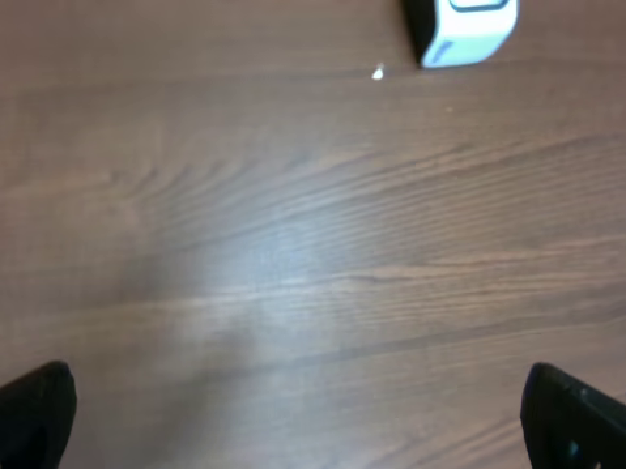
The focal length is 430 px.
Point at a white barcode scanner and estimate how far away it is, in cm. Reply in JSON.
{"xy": [460, 28], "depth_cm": 41.1}
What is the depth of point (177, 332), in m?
0.376
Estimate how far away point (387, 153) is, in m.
0.441
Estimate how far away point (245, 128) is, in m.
0.418
